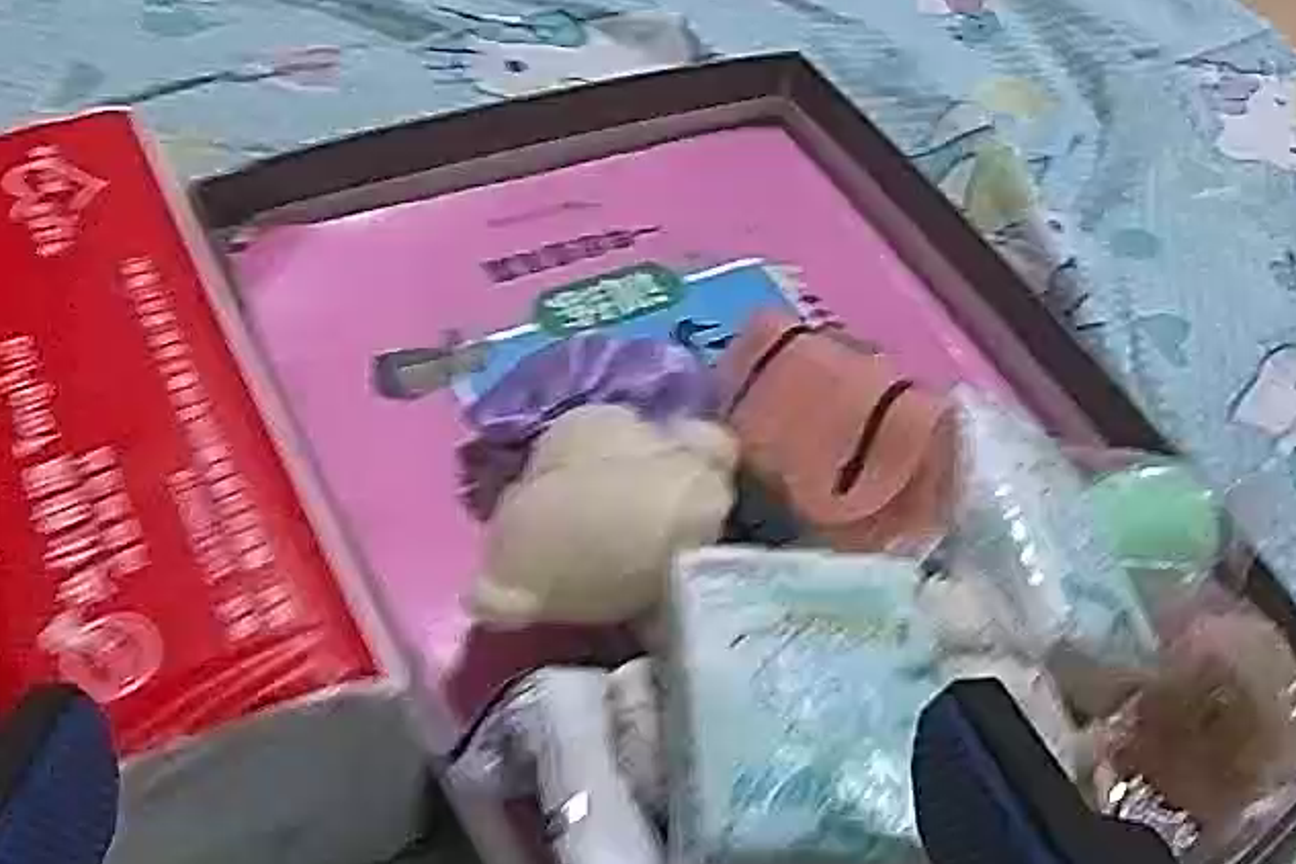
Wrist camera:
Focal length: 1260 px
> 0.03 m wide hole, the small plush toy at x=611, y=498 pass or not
No.
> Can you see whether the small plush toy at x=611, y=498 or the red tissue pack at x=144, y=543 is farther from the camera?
The small plush toy.
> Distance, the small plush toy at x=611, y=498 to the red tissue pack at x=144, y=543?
0.102 m.
